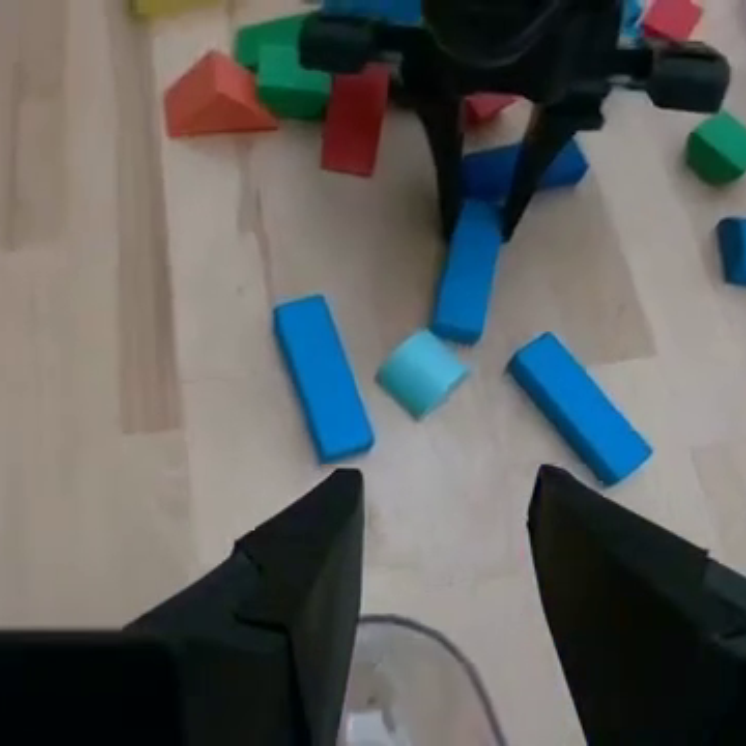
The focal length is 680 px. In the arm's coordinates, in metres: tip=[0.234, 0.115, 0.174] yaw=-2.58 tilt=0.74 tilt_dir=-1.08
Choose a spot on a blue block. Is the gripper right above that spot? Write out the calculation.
Blue block: at (601, 436)
Where the gripper would land: (390, 583)
Gap right in the image ≈ 0.096 m
Gap up in the image ≈ 0.065 m
Image right, in the arm's axes = (cos(yaw), sin(yaw)) = (cos(-2.58), sin(-2.58)) = (-0.846, -0.533)
Image up, in the arm's axes = (-sin(yaw), cos(yaw)) = (0.533, -0.846)
Move = gap right · image right + gap up · image up = 0.096 · (-0.846, -0.533) + 0.065 · (0.533, -0.846) = (-0.047, -0.106) m
Target = tip + move = (0.234, 0.115) + (-0.047, -0.106) = (0.187, 0.009) m
Length of the move = √((-0.047)² + (-0.106)²) = 0.116 m
Lined up (within 0.02 m)? 0.116 ≥ 0.02, so no
